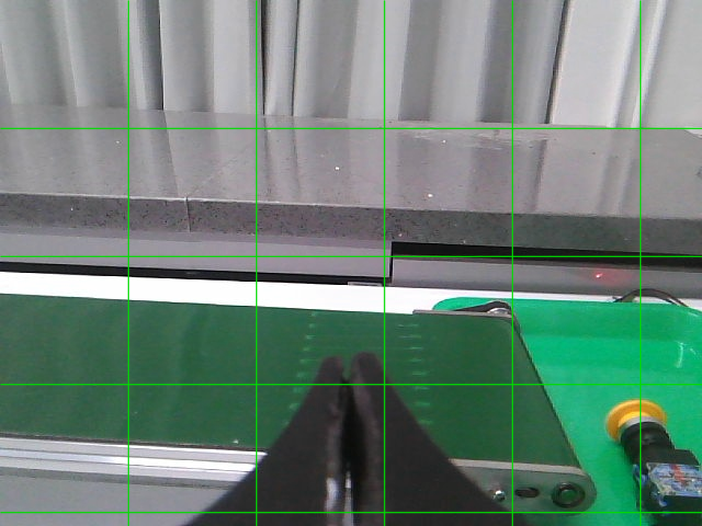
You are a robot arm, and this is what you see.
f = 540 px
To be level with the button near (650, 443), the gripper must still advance 18.5 cm.
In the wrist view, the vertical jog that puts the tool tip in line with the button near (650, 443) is 16.6 cm down.
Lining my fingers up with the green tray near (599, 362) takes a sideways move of 21.6 cm to the right.
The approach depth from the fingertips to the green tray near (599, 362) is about 31.8 cm.
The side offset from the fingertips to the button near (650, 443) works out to 18.8 cm to the right.
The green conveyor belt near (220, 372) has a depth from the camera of 33.6 cm.
